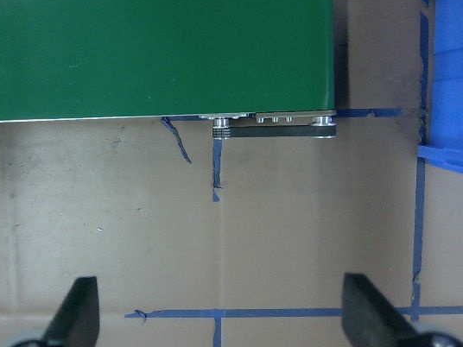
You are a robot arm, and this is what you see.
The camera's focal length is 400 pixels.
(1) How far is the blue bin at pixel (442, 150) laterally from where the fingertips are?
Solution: right by 10.0 inches
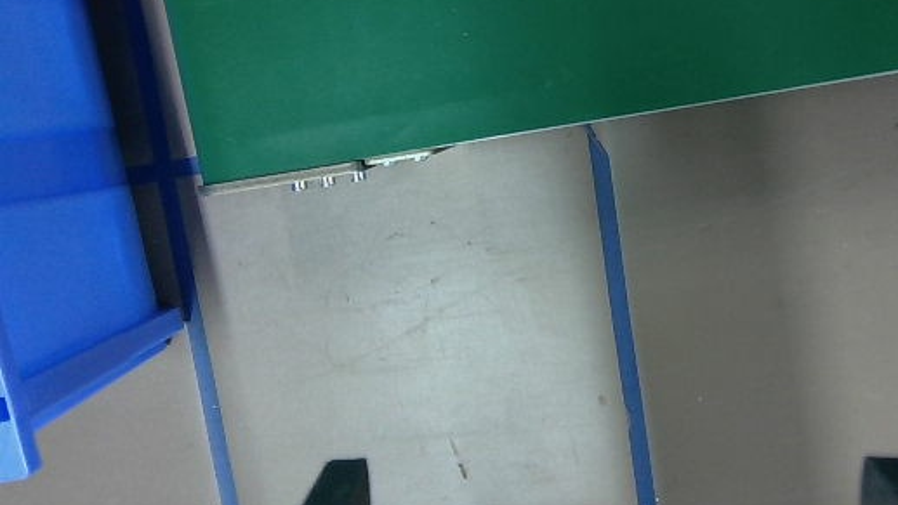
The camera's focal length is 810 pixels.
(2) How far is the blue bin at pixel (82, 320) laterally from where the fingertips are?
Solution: left by 9.6 inches
